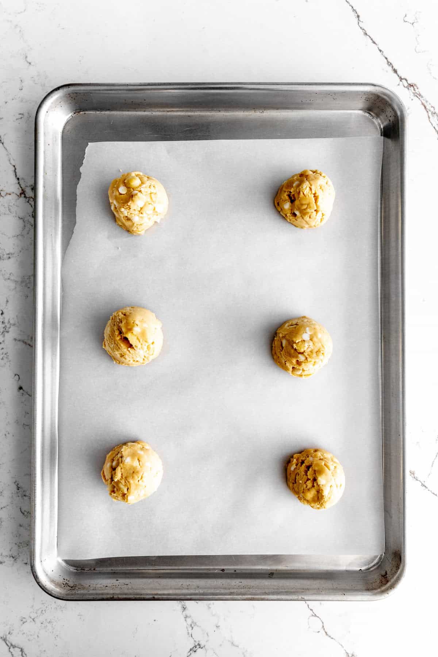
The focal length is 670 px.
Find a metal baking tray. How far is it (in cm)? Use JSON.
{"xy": [50, 245], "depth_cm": 58.9}
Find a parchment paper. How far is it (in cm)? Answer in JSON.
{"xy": [222, 351], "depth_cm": 59.2}
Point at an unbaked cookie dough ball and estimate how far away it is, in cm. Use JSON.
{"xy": [132, 472], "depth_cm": 55.8}
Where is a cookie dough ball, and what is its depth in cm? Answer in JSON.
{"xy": [137, 202], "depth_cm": 56.1}
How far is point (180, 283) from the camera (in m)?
0.592
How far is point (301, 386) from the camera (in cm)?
59.1
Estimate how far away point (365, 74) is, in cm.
60.8
